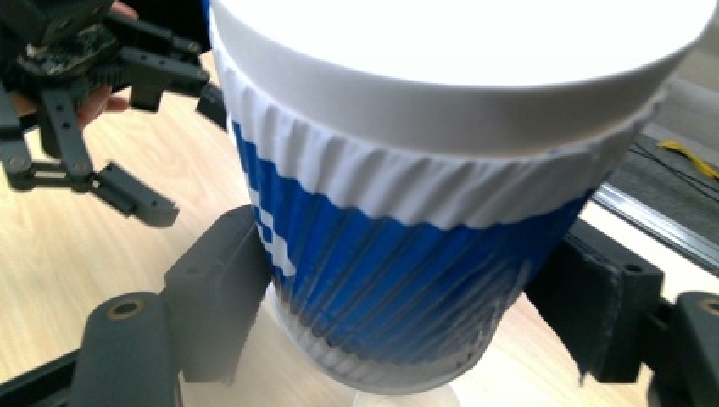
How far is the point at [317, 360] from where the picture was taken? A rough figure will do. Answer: About 0.09 m from the camera.
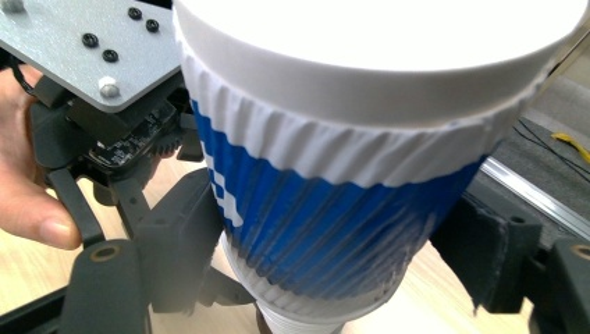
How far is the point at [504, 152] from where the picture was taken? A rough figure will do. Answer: About 1.29 m from the camera.
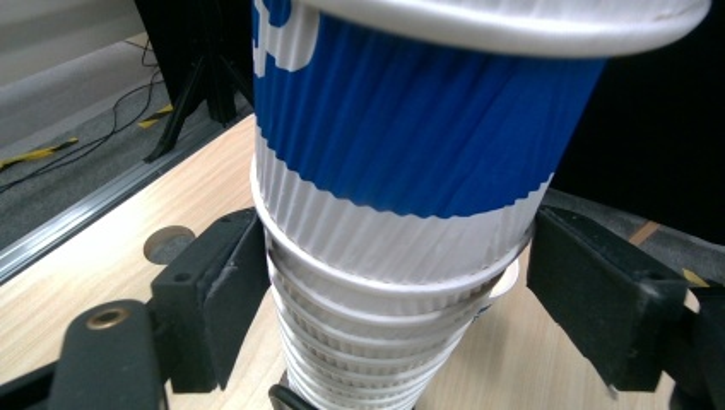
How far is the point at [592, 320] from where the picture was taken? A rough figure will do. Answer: About 0.07 m from the camera.
